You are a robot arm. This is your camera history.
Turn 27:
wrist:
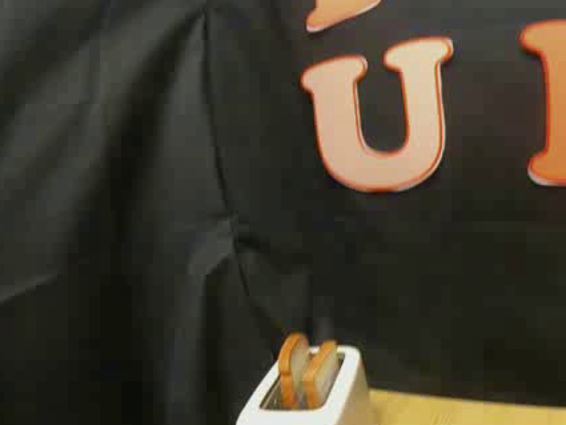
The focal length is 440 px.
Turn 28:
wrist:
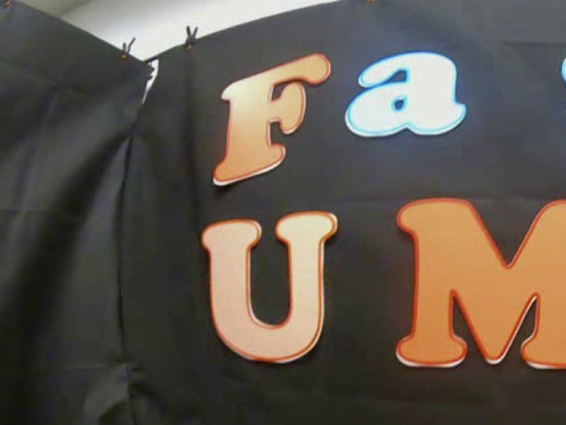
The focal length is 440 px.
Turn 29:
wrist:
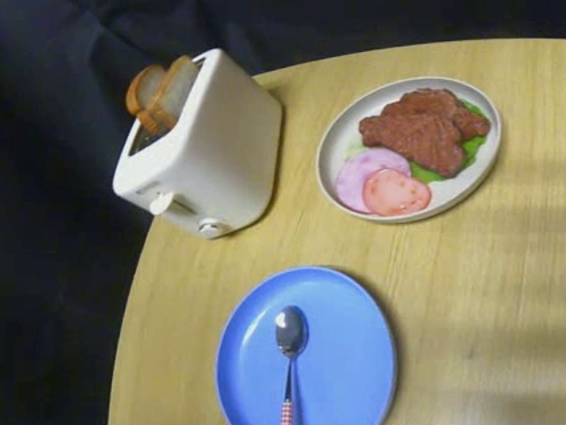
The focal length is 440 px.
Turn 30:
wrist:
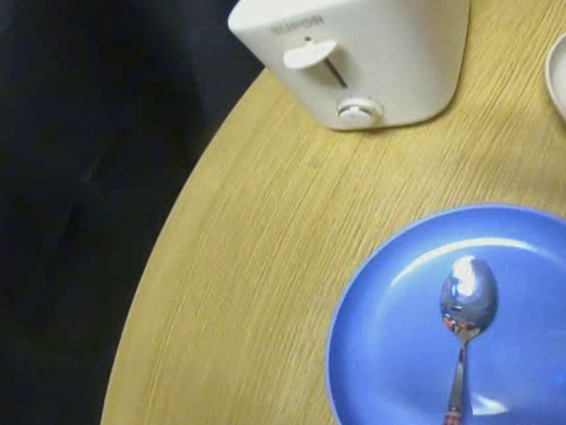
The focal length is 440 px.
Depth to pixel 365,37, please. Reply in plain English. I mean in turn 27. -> Pixel 365,37 appears at a camera distance of 76.0cm.
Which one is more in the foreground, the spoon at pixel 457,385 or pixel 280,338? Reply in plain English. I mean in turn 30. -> Of pixel 280,338 and the spoon at pixel 457,385, the one nearer the lens is the spoon at pixel 457,385.
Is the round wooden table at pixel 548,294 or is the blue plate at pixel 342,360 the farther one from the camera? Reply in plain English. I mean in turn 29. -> Between the round wooden table at pixel 548,294 and the blue plate at pixel 342,360, the greater distance from the camera belongs to the blue plate.
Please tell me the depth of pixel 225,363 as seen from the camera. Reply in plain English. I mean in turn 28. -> The photo places pixel 225,363 at a depth of 85.9cm.
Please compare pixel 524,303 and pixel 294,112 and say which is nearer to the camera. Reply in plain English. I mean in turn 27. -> Comparing pixel 524,303 with pixel 294,112, the nearer to the camera is pixel 524,303.
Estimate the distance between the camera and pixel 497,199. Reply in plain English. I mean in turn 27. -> The photo places pixel 497,199 at a depth of 63.9cm.
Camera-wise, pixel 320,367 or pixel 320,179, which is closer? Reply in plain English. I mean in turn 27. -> Between pixel 320,367 and pixel 320,179, the one that comes first in depth is pixel 320,367.
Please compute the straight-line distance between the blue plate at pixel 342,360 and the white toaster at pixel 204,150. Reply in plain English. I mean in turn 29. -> The vector from the blue plate at pixel 342,360 to the white toaster at pixel 204,150 has a length of 27.7cm.
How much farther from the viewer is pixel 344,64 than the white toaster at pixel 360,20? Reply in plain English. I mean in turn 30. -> The depth gap between the white toaster at pixel 360,20 and the farther pixel 344,64 is 4.1cm.
